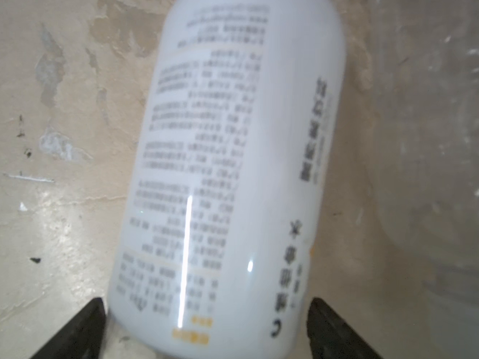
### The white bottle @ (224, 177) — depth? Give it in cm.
7.3 cm

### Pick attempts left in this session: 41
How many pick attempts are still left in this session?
There are 41 pick attempts left.

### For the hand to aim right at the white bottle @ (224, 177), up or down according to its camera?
Up

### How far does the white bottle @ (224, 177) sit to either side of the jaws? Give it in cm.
Right 0.5 cm

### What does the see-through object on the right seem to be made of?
Clear plastic, it seems

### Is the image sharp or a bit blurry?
A bit blurry

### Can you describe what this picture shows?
A white container printed with small dark text is between dark gripper tips over a worn, pale surface, with a see-through object off to the right.

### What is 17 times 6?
102

